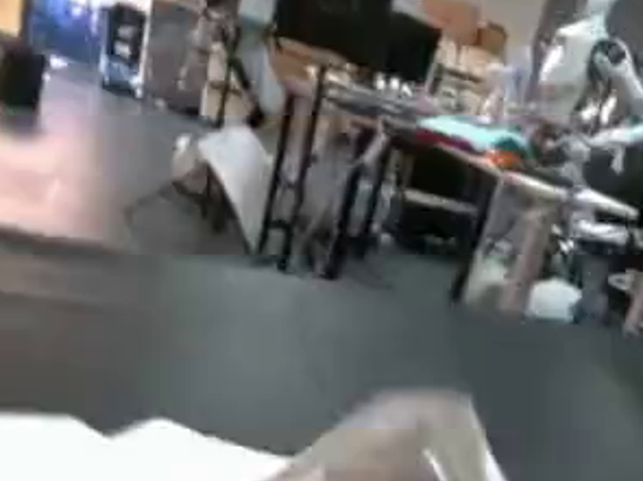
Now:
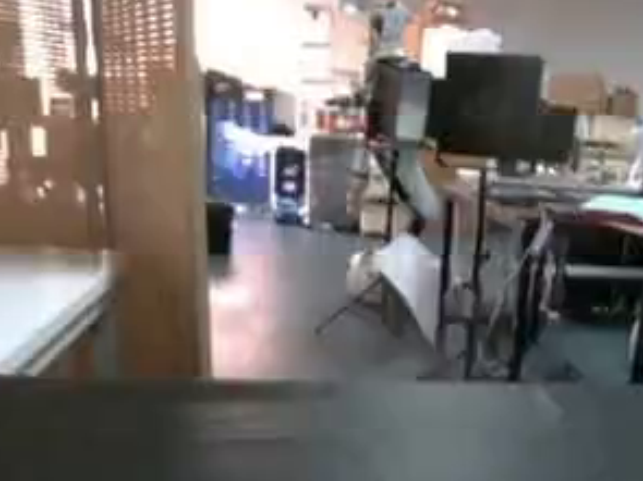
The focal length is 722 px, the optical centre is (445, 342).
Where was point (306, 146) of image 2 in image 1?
[147, 8]
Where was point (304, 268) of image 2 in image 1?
[124, 142]
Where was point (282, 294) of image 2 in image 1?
[94, 166]
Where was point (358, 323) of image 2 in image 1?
[174, 211]
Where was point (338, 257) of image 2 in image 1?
[165, 137]
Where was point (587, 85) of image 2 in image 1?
[462, 14]
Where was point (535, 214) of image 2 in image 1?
[371, 123]
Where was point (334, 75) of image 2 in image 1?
out of view
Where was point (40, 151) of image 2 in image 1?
out of view
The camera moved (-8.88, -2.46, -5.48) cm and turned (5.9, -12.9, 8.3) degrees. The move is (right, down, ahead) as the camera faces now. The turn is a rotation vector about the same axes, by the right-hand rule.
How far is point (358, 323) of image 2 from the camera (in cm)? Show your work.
Same point in image 1: (174, 211)
Lens distortion: small
With the camera's turn undone = (174, 211) rotated by (-5.9, 12.9, -8.3) degrees = (340, 318)
Disparity in x = 340 - 358 = -18 px
Pixels from centre = 340 - 445 = -105 px
Depth = (focal length * move right - pixels from centre * move ahead) / disparity = (722 * (-8.88) - (-105) * (-5.48)) / (-18) = (-6411.36 - 575.4) / (-18) = -6986.76 / (-18) = 388.2 cm
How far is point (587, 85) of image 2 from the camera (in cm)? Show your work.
Same point in image 1: (462, 14)
Lens distortion: small
With the camera's turn undone = (462, 14) rotated by (-5.9, 12.9, -8.3) degrees = (582, 83)
Disparity in x = 582 - 587 = -5 px, too small to triangulate
Depth by eye ≈ 699.0 cm
